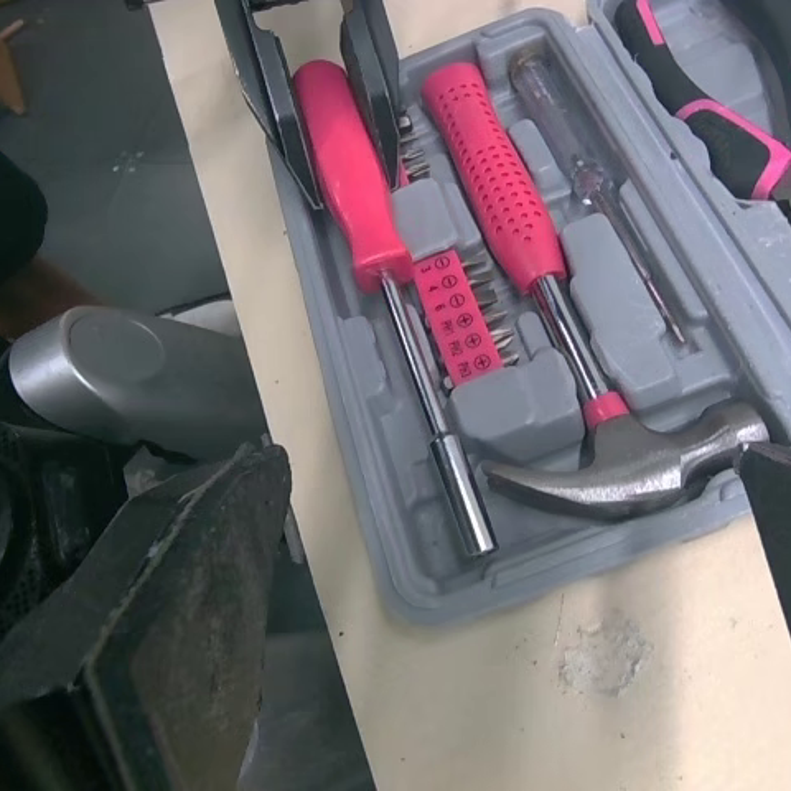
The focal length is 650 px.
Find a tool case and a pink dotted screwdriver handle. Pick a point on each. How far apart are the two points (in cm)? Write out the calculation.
Tool case: pixel (785, 345), depth ≈ 18.1 cm
Pink dotted screwdriver handle: pixel (510, 206), depth ≈ 21.1 cm
Gap in the image plane ≈ 8.9 cm
Depth gap = 21.1 − 18.1 = 3.0 cm
Total distance = √(gap in the image plane² + depth gap²) = √(8.9² + 3.0²) = 9.4 cm
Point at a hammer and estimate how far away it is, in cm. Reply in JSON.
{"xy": [638, 470], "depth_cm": 17.5}
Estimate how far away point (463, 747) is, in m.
0.175
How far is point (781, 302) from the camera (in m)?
0.186
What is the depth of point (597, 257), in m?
0.203
